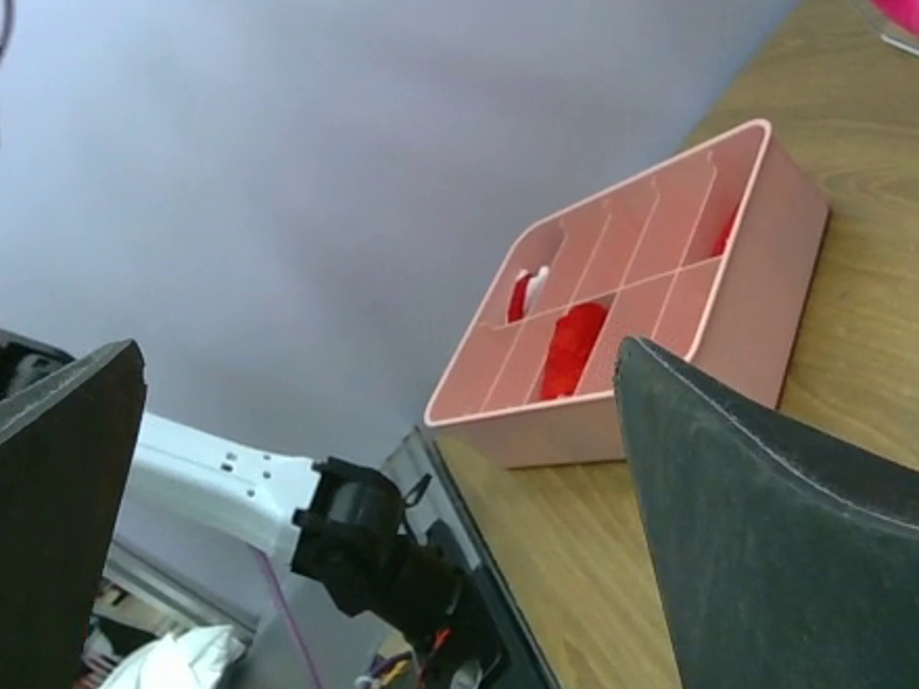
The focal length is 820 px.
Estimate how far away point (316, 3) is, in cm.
82.8
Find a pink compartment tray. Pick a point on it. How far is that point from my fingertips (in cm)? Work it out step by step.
Where the fingertips would meet: pixel (377, 355), depth ≈ 14.9 cm
Pink compartment tray: pixel (635, 251), depth ≈ 64.4 cm
Ahead = object depth − fingertip depth = 64.4 − 14.9 = 49.5 cm
Right of the fingertips ≈ 18.3 cm
Down from the fingertips ≈ -1.6 cm
Straight-line distance = √(ahead² + right² + down²) = √(49.5² + 18.3² + (-1.6)²) = 52.8 cm
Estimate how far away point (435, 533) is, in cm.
72.2
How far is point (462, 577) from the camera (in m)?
0.639
